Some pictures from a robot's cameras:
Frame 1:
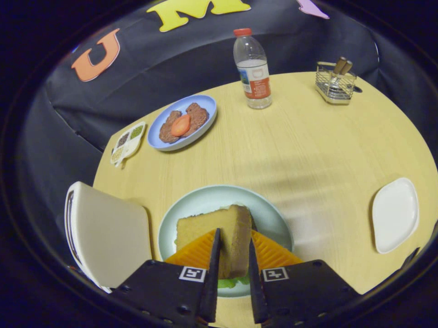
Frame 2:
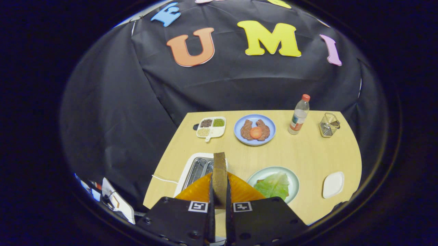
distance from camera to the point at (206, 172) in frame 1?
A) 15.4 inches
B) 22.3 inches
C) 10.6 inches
C) 10.6 inches
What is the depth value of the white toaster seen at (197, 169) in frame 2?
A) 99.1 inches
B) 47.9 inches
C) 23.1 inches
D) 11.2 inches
D) 11.2 inches
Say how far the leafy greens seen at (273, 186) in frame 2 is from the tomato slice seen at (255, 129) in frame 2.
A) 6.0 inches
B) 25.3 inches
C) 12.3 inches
C) 12.3 inches
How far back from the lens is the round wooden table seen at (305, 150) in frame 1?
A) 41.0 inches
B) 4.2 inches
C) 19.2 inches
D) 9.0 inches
D) 9.0 inches
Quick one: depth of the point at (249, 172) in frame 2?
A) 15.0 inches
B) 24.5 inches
A) 15.0 inches
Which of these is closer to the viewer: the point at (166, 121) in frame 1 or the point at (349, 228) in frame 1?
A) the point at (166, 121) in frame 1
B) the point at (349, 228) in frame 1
B) the point at (349, 228) in frame 1
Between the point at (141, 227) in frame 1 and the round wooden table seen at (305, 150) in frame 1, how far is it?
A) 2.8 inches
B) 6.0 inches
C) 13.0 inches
C) 13.0 inches
